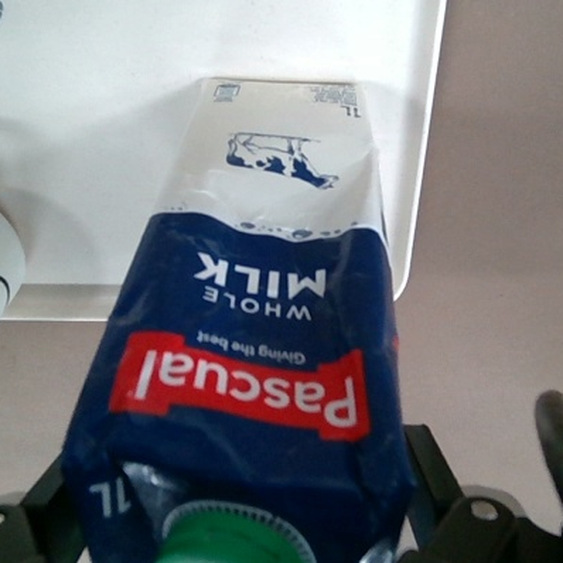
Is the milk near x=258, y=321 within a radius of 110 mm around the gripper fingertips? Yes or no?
yes

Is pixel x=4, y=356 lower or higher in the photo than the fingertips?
higher

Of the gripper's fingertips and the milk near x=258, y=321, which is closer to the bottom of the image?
the gripper's fingertips

